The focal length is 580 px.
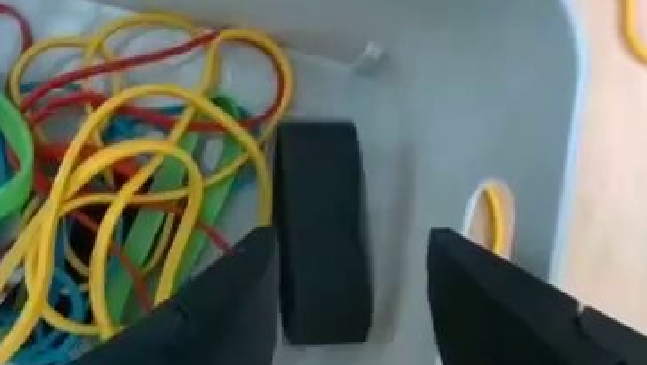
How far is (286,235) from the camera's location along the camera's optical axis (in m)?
0.151

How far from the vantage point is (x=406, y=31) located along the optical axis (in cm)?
13.9

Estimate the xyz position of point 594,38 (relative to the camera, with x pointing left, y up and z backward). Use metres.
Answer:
(-0.087, 0.047, -0.191)

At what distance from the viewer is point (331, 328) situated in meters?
0.156

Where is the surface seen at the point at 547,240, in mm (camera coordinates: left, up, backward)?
(-37, -10, -100)

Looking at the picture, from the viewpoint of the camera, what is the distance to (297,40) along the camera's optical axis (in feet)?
0.530

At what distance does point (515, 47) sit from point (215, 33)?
0.284ft

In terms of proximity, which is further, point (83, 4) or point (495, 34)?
point (83, 4)

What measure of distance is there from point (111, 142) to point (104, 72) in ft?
0.075

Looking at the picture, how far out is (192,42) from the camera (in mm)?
161

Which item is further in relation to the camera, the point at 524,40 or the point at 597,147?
the point at 597,147

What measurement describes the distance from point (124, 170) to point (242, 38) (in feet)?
0.176

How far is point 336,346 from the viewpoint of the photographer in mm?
167

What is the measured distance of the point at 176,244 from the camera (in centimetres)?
14.5

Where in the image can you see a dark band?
(320,256)

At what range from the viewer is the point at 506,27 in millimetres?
111

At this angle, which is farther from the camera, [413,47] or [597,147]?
[597,147]

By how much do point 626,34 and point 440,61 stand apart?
9.3 centimetres
